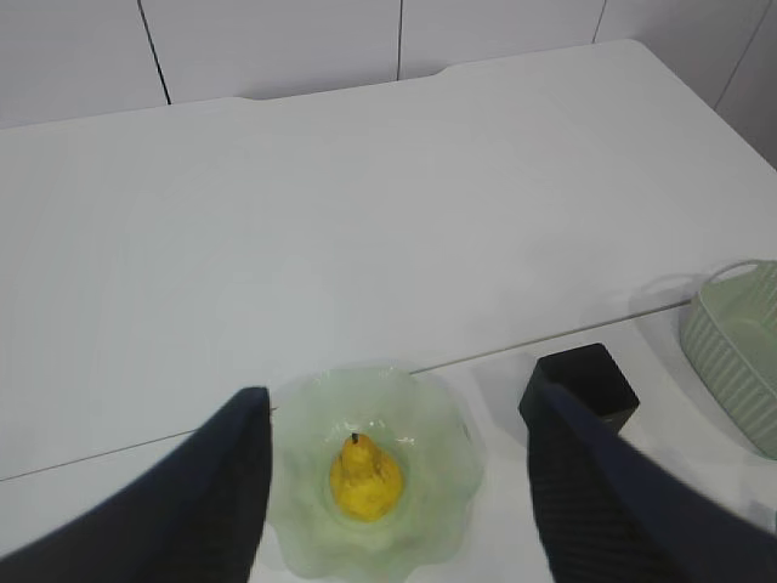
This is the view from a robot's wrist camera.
1. Would you say the yellow pear at pixel (366, 476) is wider than 4 cm?
yep
